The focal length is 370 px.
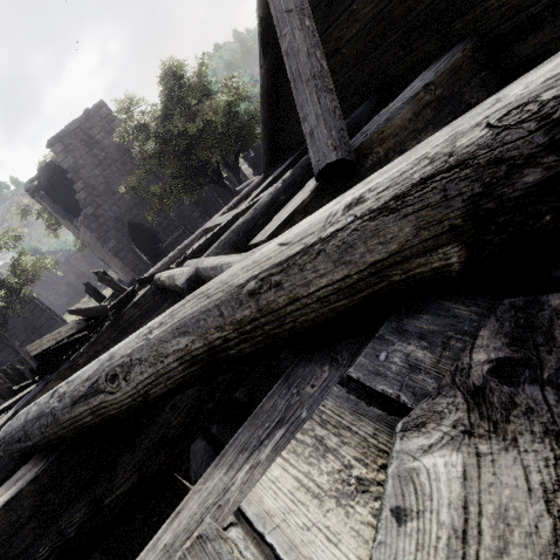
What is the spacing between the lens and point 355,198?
1.23 meters

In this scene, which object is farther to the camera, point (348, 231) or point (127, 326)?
point (127, 326)

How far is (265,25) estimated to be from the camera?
7266mm

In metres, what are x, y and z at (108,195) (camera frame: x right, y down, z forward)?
(-9.98, -4.86, 22.01)

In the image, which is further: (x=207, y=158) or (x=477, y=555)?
(x=207, y=158)

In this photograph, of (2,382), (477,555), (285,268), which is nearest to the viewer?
(477,555)

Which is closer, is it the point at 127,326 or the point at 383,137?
the point at 383,137

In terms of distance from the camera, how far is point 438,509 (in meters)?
0.71

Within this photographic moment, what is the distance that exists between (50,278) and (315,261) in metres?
57.7

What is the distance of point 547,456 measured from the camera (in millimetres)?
689

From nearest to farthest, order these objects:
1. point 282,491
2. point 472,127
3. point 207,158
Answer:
point 282,491, point 472,127, point 207,158

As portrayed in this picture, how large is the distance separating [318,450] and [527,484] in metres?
0.51

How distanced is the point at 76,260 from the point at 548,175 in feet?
194

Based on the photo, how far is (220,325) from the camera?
1.51 m

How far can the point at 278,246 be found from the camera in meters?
1.41

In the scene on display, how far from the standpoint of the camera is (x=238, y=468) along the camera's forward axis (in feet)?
3.88

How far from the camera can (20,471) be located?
2.96 metres

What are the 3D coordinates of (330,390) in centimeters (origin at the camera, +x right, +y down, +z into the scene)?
(16, 36, 118)

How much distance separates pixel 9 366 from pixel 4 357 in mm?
14788

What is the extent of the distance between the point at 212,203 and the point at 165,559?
2635 centimetres

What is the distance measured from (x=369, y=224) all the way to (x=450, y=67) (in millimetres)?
4916

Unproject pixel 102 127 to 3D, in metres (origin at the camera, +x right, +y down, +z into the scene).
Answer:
(-10.21, -8.69, 22.14)

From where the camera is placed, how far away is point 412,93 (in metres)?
4.77
